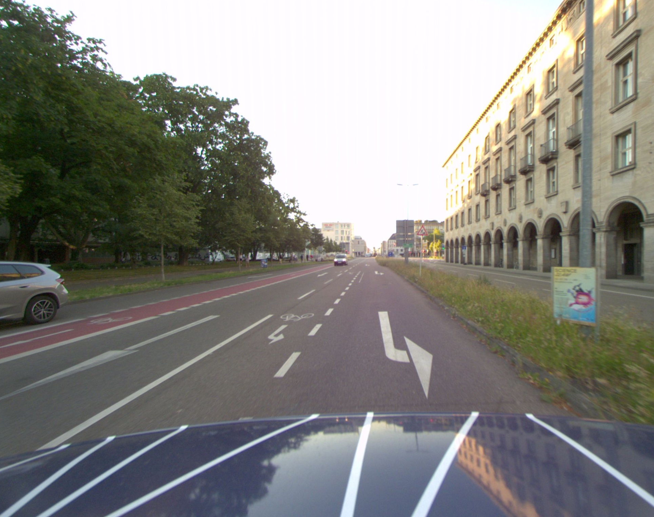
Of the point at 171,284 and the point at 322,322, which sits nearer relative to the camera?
the point at 322,322

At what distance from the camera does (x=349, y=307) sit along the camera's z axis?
387 inches

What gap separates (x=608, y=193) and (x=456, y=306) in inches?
706

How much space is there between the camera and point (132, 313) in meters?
10.7

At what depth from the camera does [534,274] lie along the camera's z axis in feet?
75.1

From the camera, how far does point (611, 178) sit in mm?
16551

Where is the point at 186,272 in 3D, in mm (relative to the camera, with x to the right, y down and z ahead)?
(-12114, 1250, 29669)

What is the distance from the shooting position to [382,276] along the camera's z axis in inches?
851

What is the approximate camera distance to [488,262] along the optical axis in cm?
3844

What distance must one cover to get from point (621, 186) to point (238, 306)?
70.6 feet

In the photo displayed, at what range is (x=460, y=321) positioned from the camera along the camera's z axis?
20.8 ft

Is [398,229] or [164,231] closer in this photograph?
[164,231]

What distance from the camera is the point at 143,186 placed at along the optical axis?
19.3 m

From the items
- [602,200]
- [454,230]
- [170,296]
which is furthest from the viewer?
[454,230]

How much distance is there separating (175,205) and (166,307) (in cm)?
1050

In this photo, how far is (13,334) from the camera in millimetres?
8513

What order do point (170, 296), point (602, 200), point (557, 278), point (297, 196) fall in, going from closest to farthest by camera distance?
point (557, 278)
point (170, 296)
point (602, 200)
point (297, 196)

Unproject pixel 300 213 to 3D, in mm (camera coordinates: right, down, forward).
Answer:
(-4800, -9387, 65550)

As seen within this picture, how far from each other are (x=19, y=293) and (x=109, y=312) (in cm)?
307

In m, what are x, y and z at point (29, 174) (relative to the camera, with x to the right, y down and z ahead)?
(-11.64, -3.34, 14.24)

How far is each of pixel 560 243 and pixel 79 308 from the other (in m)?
34.2

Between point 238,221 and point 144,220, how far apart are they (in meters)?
10.2

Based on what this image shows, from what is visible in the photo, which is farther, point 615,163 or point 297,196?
point 297,196
